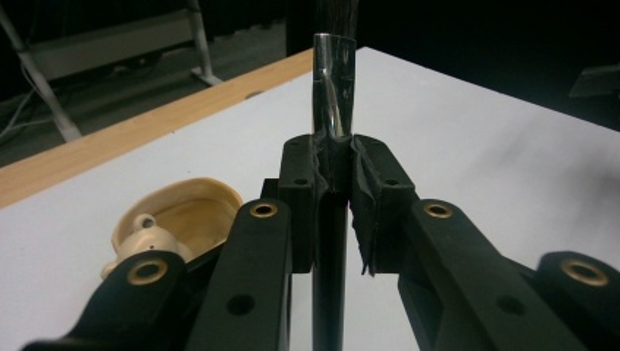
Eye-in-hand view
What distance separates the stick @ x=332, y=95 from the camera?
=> About 82 millimetres.
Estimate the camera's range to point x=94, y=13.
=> About 1486 millimetres.
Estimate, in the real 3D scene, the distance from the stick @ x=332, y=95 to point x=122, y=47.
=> About 1728 millimetres.
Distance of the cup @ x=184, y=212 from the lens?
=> About 225 millimetres.
